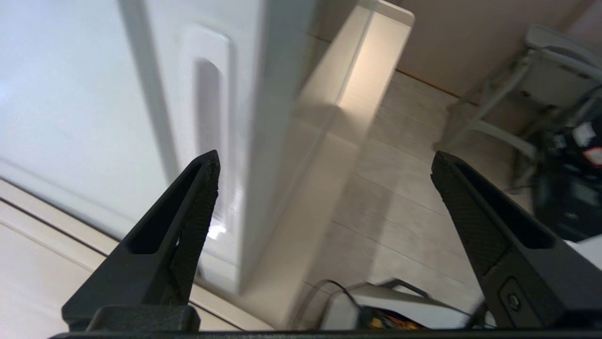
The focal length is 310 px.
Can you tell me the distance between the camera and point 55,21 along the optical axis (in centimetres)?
12.5

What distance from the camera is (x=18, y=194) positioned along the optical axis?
344 mm

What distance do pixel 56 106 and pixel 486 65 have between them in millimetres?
2239

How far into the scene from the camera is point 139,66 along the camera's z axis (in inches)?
4.99

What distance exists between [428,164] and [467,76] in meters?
0.670

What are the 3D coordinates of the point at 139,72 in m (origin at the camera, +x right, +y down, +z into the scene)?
(-0.068, -0.043, 0.129)

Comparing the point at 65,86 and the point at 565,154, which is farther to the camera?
the point at 565,154

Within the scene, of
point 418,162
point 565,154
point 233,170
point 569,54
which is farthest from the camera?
point 418,162

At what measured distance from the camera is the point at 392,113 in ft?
6.622

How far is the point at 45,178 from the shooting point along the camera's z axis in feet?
0.944

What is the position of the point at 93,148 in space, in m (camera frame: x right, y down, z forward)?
(-0.136, -0.016, 0.201)

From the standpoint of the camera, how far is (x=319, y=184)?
18.20 inches

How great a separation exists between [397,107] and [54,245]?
203.6 cm

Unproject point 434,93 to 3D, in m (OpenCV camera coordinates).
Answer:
(0.998, -0.589, 2.261)

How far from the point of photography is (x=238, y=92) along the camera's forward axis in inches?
4.71

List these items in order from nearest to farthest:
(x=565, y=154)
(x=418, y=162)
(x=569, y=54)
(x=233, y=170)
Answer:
(x=233, y=170)
(x=565, y=154)
(x=569, y=54)
(x=418, y=162)

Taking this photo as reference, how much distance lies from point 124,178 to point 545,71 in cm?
184.3

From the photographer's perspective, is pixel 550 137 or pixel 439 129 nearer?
pixel 550 137

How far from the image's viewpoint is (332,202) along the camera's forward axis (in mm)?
449

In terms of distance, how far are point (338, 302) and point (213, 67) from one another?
1.077m

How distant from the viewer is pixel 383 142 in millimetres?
1865

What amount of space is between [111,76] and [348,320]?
1.046m

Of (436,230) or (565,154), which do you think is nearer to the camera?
(565,154)
